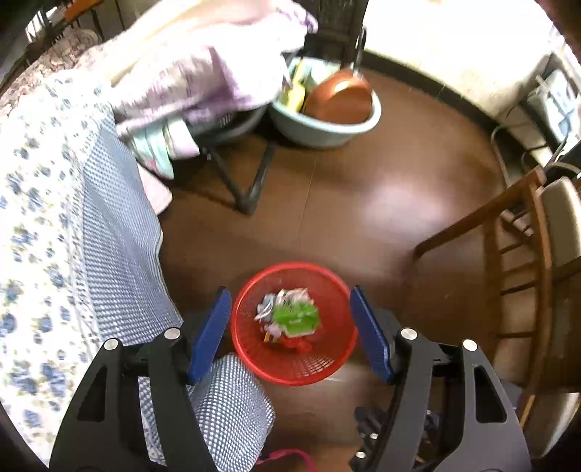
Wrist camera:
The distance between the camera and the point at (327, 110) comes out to 54cm.
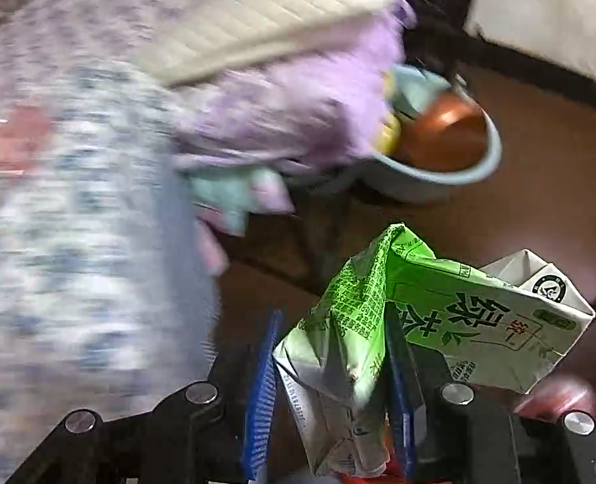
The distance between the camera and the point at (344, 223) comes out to 88cm.
